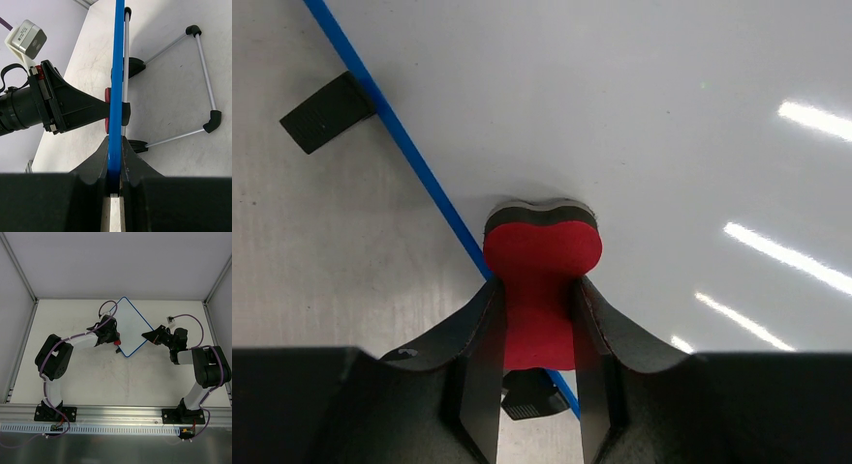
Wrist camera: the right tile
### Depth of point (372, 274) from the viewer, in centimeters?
15.9 cm.

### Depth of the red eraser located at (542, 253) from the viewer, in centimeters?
13.1 cm.

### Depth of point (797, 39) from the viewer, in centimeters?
13.0 cm.

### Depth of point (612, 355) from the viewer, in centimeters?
7.2 cm.

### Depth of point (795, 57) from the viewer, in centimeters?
13.2 cm.

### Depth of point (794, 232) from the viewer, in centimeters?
15.1 cm.

